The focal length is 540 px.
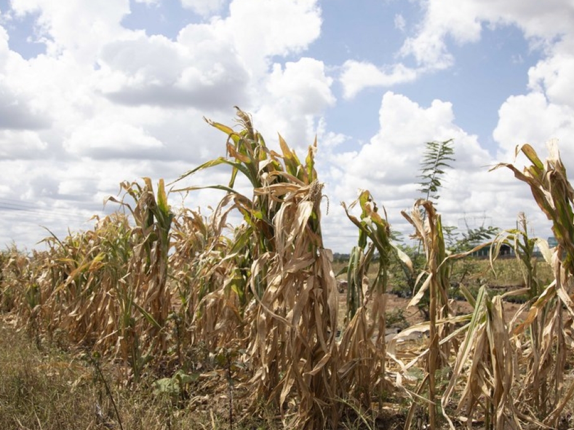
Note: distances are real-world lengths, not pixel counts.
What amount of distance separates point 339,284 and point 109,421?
30.0 ft

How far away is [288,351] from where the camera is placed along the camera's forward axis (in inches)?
108

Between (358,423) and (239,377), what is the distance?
1090 mm

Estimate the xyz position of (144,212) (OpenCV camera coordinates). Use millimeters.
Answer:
(-1045, -16, 4046)

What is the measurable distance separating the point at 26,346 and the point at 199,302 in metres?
2.65

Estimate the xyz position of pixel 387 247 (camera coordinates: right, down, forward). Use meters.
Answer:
(0.54, 0.17, 2.84)

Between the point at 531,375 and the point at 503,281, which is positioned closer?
the point at 531,375

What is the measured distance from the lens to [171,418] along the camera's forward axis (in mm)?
3094

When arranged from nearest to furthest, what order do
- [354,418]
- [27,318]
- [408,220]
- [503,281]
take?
[408,220] < [354,418] < [27,318] < [503,281]

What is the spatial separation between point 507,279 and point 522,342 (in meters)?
12.9

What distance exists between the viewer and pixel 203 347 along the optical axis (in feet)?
11.5

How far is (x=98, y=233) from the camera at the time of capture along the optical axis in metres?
5.90

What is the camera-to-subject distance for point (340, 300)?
35.6 ft

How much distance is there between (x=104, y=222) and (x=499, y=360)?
515 centimetres

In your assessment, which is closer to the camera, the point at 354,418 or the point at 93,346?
the point at 354,418

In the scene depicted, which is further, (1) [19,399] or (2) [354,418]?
(1) [19,399]

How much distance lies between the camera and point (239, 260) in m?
3.72

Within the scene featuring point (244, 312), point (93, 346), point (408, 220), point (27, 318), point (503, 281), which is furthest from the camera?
point (503, 281)

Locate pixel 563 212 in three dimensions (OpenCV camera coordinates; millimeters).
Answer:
(1198, -9, 2279)

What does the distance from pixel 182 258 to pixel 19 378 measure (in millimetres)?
1704

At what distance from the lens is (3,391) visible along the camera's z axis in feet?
12.4

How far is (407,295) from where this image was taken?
463 inches

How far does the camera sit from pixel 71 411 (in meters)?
3.30
